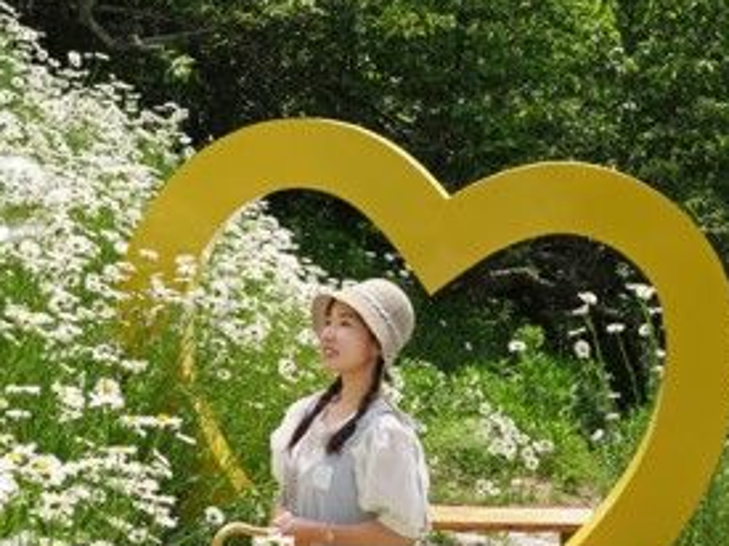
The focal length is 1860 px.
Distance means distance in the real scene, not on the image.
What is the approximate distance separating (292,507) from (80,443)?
3.24 feet

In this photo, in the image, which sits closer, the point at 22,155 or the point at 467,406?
the point at 22,155

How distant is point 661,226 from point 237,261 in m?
2.67

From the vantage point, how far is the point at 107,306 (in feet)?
26.7

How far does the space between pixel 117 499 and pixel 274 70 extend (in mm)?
13323

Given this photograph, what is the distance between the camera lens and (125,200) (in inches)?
396

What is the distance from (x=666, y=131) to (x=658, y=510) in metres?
12.1

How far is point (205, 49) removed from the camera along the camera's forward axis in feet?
61.9

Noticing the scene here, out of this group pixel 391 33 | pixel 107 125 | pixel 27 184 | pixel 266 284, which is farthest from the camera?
pixel 391 33

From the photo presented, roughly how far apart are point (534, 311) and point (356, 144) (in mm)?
11693

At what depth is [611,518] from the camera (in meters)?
7.75

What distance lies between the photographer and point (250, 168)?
8.27 m

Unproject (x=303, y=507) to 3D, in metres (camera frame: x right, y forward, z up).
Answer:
(-0.18, 5.77, -0.71)

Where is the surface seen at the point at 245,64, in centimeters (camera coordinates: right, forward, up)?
(-123, 1922, 215)

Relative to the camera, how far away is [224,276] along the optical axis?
906 centimetres

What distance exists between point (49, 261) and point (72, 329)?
807mm

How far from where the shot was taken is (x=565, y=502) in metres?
10.7

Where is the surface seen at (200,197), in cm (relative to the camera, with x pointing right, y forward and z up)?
(-74, 841, 34)

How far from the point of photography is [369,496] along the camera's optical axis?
5.60 meters

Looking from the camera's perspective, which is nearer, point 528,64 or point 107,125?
point 107,125

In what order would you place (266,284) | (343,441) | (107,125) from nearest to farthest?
(343,441) < (266,284) < (107,125)

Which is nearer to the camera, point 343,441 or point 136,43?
point 343,441

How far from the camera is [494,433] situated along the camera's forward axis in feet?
36.7
